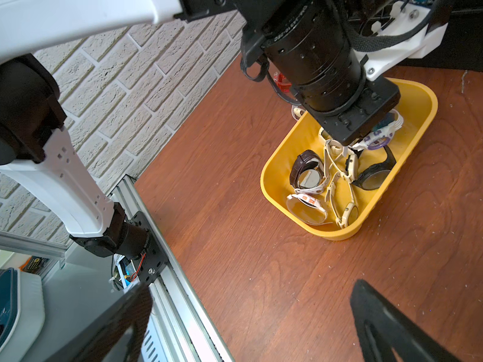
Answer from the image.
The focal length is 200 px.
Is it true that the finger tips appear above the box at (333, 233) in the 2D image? No.
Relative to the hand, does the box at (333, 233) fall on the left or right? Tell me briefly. The box at (333, 233) lies to the gripper's right.
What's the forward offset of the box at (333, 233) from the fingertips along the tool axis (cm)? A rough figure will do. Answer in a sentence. Moving straight along its axis, the tool tip reaches the level of the box at (333, 233) after 12 cm.
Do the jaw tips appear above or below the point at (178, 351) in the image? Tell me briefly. The jaw tips appear above the point at (178, 351) in the image.
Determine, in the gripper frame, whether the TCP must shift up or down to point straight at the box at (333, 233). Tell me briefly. It's down.
